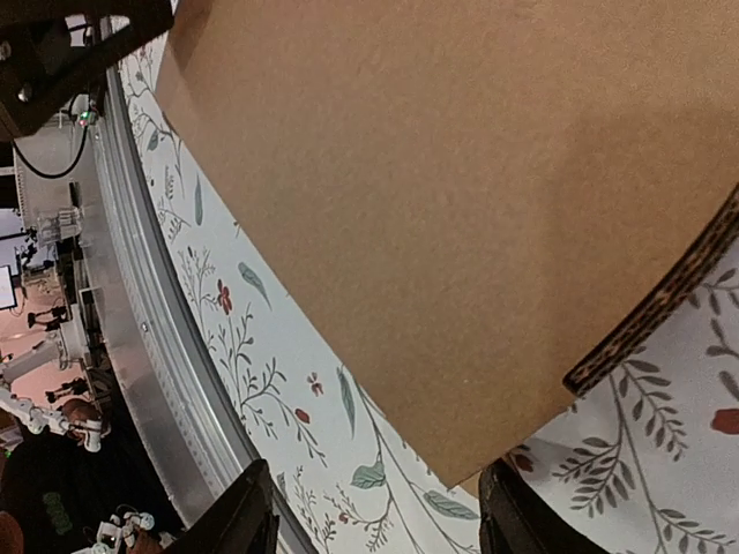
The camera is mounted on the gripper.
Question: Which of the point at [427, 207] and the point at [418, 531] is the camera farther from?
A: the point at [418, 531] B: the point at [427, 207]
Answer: A

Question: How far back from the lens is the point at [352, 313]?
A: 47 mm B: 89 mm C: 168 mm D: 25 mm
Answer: B

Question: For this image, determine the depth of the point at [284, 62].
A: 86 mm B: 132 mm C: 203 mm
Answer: A

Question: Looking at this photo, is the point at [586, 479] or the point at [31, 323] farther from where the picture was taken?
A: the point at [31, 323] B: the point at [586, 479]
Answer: A

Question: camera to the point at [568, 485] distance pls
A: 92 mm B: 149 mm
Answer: A

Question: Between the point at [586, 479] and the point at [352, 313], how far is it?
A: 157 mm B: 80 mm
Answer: B

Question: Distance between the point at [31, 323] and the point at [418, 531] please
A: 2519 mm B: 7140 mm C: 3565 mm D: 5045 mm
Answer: C

